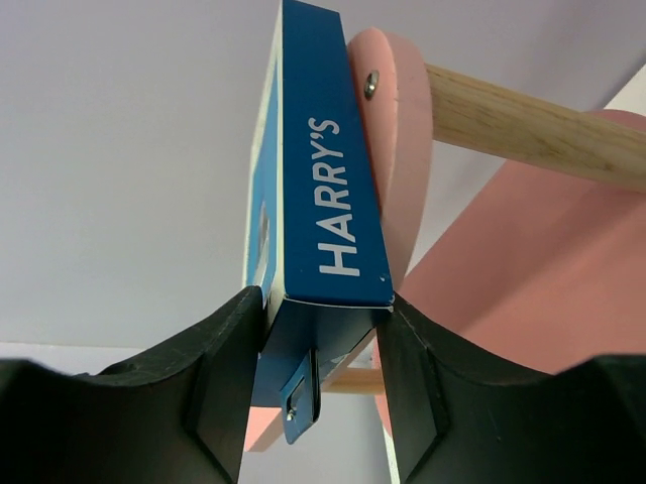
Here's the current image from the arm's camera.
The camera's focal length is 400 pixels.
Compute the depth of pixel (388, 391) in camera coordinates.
4.8 in
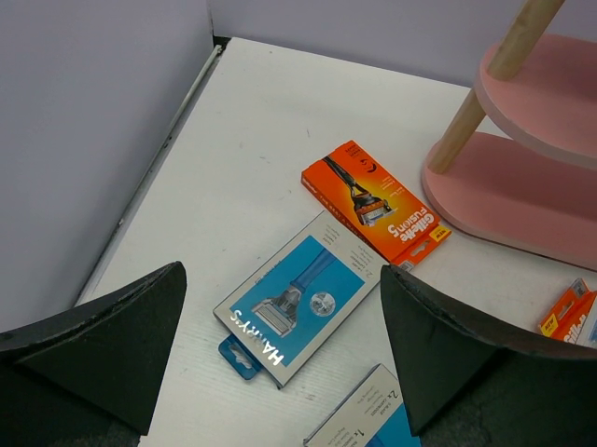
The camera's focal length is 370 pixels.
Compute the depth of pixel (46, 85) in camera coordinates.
14.0 in
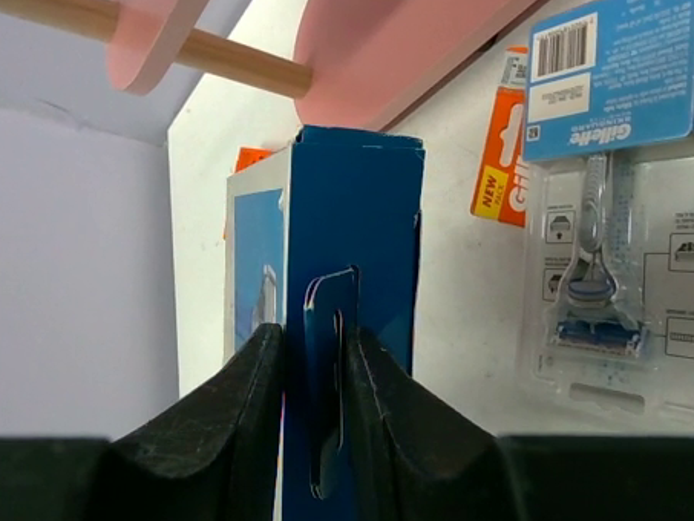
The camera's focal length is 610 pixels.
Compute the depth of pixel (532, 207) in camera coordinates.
12.3 in
